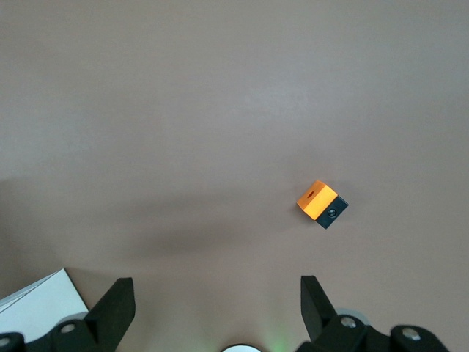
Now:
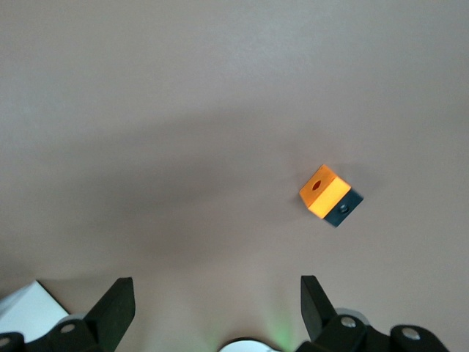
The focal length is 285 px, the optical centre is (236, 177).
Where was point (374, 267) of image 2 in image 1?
[363, 278]
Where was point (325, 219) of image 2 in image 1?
[317, 221]
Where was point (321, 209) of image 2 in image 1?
[313, 211]
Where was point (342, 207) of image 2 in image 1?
[331, 211]
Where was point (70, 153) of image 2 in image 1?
[114, 157]
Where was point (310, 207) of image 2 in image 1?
[304, 210]
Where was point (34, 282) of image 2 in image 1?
[62, 270]
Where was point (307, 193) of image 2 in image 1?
[303, 201]
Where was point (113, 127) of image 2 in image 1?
[151, 138]
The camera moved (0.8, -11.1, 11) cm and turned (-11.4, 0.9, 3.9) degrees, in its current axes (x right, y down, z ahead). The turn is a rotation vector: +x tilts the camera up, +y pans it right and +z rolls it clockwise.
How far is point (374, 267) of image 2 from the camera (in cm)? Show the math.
Match in image 1: (363, 278)
Lens distortion: small
With the camera's turn undone = (363, 278) rotated by (11.4, -0.9, -3.9) degrees = (356, 209)
Shift in y = 209 - 267 = -58 px
Pixels from centre = 209 - 177 = 32 px
Depth = (focal length * move down - pixels from centre * move ahead) / shift = (285 * (-11.1) - 32 * 11) / (-58) = (-3163.5 - 352) / (-58) = -3515.5 / (-58) = 60.6 cm
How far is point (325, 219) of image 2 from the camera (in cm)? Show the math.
Match in image 1: (317, 221)
Lens distortion: small
With the camera's turn undone = (317, 221) rotated by (11.4, -0.9, -3.9) degrees = (312, 159)
Shift in y = 159 - 219 = -60 px
Pixels from centre = 159 - 177 = -18 px
Depth = (focal length * move down - pixels from centre * move ahead) / shift = (285 * (-11.1) - (-18) * 11) / (-60) = (-3163.5 - (-198)) / (-60) = -2965.5 / (-60) = 49.4 cm
